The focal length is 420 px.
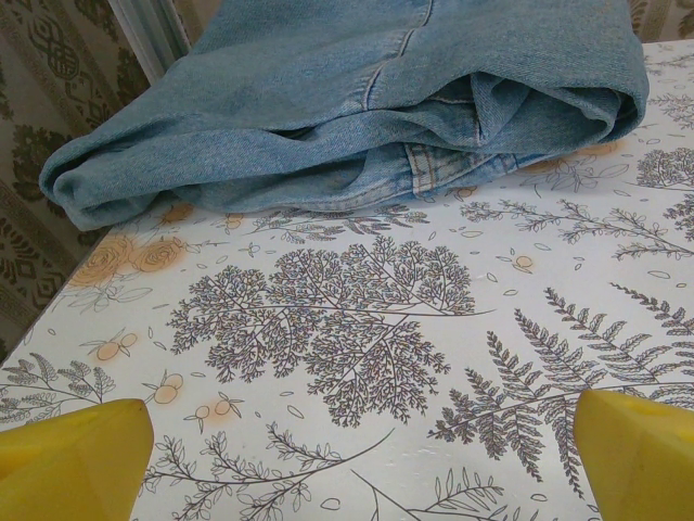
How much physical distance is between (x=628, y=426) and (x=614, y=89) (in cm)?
16.5

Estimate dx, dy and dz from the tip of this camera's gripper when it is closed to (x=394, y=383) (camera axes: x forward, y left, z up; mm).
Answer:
(84, -17, -17)

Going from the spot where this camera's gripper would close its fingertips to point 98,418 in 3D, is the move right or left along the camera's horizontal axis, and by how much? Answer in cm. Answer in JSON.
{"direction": "left", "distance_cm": 5.1}

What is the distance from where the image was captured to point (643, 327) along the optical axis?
17.7 cm

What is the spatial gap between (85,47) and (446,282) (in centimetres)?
36.1

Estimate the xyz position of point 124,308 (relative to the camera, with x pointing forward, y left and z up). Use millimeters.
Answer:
(234, 126, -26)

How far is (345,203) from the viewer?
0.243 metres

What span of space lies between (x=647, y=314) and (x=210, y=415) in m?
0.194

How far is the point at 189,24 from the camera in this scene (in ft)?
1.382

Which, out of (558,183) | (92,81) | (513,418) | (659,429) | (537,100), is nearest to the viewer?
(659,429)

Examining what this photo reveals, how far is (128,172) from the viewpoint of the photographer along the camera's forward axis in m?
0.245

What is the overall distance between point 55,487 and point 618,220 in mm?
249

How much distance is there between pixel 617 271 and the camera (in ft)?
0.650

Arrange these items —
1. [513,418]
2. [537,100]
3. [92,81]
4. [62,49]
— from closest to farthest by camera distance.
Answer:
[513,418] → [537,100] → [62,49] → [92,81]

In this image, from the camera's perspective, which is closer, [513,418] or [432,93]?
[513,418]

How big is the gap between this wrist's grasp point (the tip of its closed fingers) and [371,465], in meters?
0.076

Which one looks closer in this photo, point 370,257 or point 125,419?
point 125,419

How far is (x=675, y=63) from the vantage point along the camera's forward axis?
317 mm

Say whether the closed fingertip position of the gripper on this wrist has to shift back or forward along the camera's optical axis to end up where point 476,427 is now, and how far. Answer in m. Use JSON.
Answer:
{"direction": "forward", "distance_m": 0.067}

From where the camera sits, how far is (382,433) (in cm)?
16.5

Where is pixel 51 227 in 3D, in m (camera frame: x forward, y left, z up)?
(0.324, 0.232, 0.026)

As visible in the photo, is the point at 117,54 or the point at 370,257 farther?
the point at 117,54

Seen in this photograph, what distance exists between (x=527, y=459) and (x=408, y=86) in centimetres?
17.6

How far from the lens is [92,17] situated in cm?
36.0

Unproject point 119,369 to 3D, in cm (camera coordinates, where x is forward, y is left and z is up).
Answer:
(20.5, 11.3, -5.3)

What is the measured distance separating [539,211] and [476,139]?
55mm

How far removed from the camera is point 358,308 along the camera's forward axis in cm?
20.8
